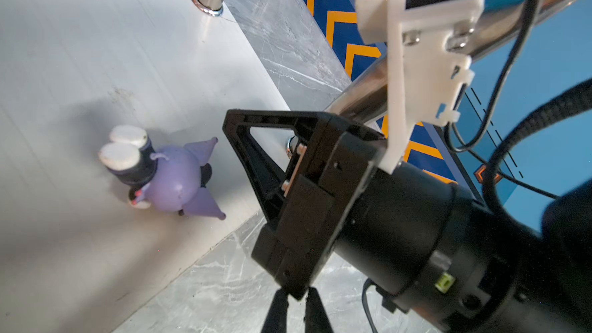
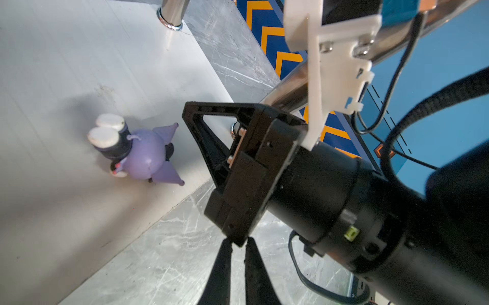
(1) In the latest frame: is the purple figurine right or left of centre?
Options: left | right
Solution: left
